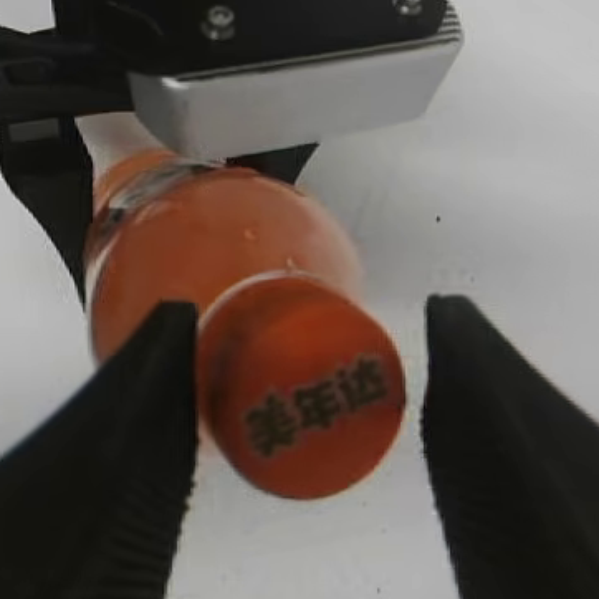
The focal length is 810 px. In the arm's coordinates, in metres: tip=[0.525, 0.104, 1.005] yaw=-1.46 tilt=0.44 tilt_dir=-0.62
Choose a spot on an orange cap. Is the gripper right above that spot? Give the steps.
Orange cap: at (306, 404)
Where the gripper would land: (317, 363)
Error right in the image ≈ -0.003 m
Error up in the image ≈ -0.004 m
Image right, in the arm's axes = (cos(yaw), sin(yaw)) = (cos(-1.46), sin(-1.46)) = (0.111, -0.994)
Image up, in the arm's axes = (-sin(yaw), cos(yaw)) = (0.994, 0.111)
Move = error right × image right + error up × image up = -0.003 × (0.111, -0.994) + (-0.004) × (0.994, 0.111) = (-0.004, 0.003) m
Goal = tip + move = (0.525, 0.104) + (-0.004, 0.003) = (0.521, 0.107) m
Distance to move = √((-0.004)² + 0.003²) = 0.005 m
Lined up (within 0.02 m)? 0.005 < 0.02, so yes
